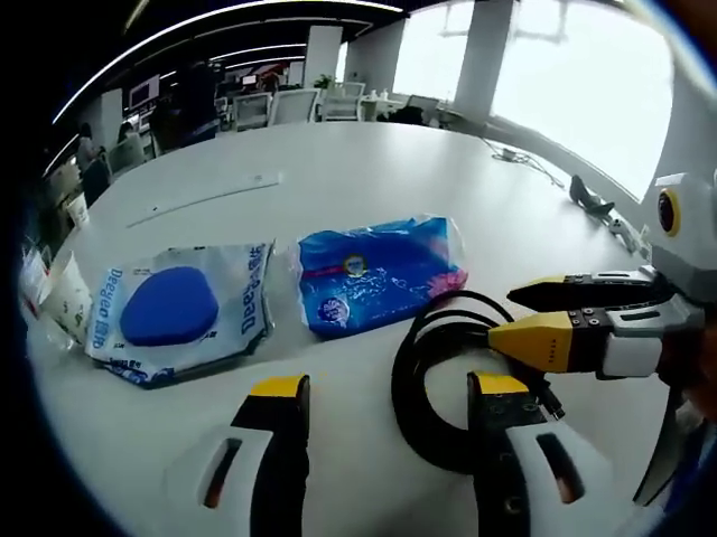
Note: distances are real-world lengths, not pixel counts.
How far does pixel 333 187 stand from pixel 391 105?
3.005 metres

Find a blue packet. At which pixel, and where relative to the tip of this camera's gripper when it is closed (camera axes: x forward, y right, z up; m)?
[381, 274], offset (0.063, 0.003, 0.051)

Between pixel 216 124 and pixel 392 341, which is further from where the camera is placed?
pixel 216 124

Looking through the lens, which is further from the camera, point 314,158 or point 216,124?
point 216,124

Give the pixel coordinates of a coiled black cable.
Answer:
[441,386]

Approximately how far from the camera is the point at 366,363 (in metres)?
0.145

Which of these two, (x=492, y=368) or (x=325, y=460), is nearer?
(x=325, y=460)

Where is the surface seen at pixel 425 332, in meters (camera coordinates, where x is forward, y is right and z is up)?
(0.164, 0.032, -0.041)

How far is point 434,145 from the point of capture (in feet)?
1.989

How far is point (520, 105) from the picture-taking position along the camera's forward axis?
59.36 inches

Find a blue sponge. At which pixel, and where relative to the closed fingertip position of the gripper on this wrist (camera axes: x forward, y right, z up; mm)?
(180, 308), offset (9, -151, 25)

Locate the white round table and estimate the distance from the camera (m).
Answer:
(370, 168), 0.385 m

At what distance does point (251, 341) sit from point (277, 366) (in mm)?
23

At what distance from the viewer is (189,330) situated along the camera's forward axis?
0.125 metres

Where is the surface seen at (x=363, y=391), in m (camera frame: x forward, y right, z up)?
(0.131, -0.010, -0.070)

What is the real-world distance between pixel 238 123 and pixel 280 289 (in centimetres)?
298.9

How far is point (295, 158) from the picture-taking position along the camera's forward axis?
401 mm

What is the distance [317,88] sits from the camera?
1427 mm

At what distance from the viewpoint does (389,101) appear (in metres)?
2.509

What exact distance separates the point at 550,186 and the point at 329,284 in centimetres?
79.1

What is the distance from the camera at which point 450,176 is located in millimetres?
417
